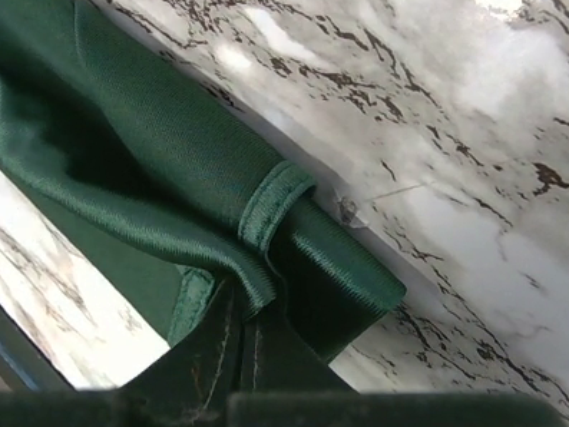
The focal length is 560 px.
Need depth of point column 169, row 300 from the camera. About 17.4 cm.
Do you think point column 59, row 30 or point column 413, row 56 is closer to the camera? Point column 413, row 56.
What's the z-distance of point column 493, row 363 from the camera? About 11.8 cm.
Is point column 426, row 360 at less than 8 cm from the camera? No.
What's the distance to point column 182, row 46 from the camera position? About 12.9 cm.
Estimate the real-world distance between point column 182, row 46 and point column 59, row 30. About 3.5 cm.
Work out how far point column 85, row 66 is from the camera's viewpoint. About 13.7 cm.
